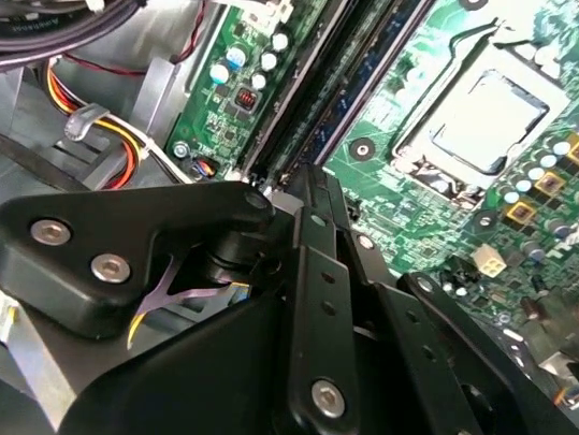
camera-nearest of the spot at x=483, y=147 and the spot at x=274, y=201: The spot at x=274, y=201
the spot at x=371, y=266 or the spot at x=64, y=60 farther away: The spot at x=64, y=60
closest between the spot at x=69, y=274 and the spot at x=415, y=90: The spot at x=69, y=274
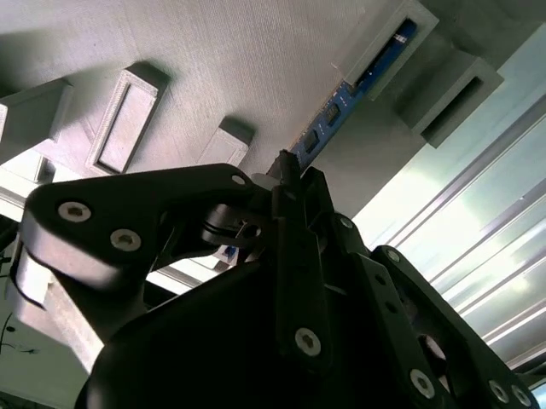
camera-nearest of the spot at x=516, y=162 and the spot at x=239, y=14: The spot at x=239, y=14
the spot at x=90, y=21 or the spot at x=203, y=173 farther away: The spot at x=90, y=21
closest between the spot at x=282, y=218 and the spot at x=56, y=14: The spot at x=282, y=218
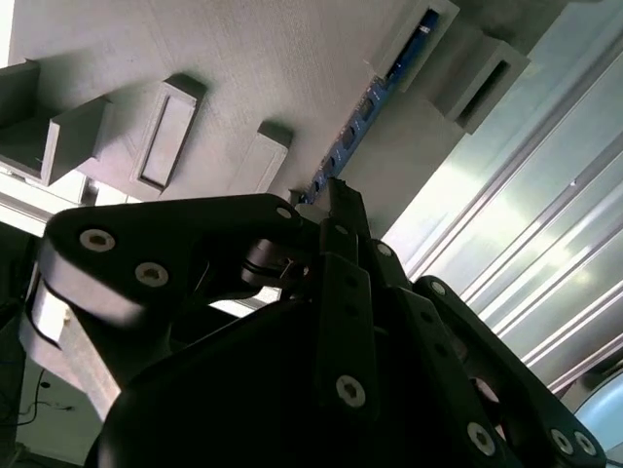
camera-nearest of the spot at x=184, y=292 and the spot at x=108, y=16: The spot at x=184, y=292
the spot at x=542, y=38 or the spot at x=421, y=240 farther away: The spot at x=421, y=240
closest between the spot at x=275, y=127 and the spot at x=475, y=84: The spot at x=475, y=84
